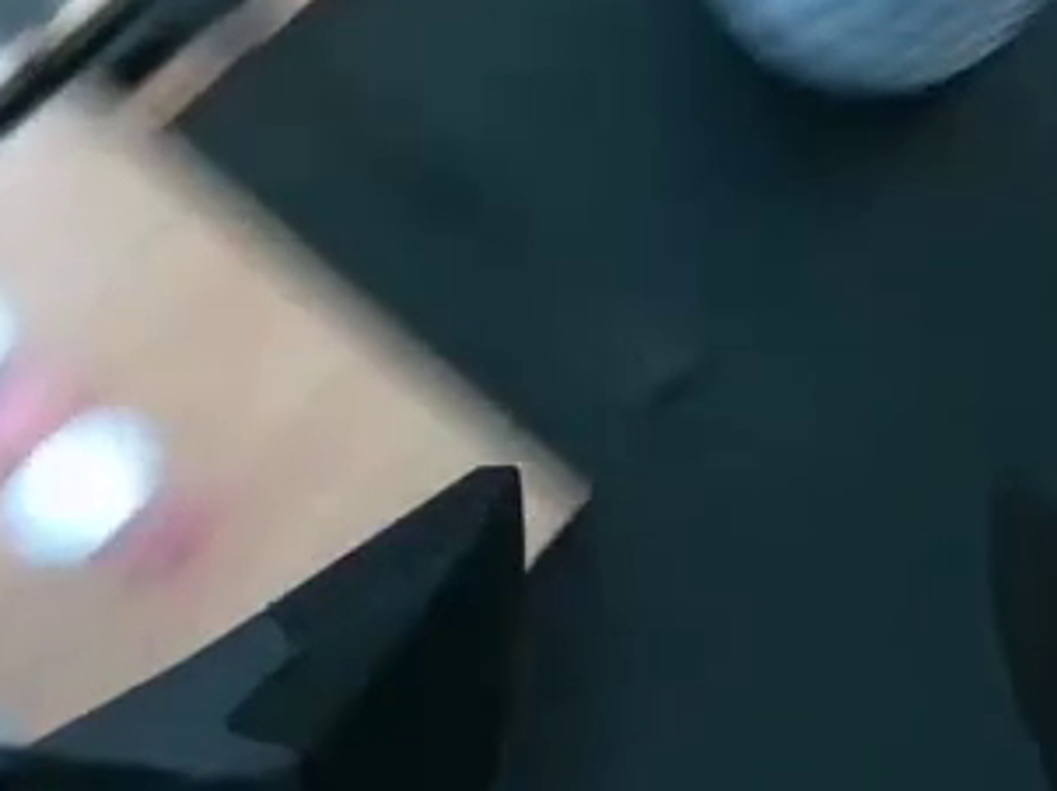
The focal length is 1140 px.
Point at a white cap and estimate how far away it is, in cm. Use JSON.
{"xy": [82, 481], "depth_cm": 29.9}
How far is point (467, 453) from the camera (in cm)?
31.9
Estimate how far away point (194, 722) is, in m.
0.061
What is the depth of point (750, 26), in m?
0.425
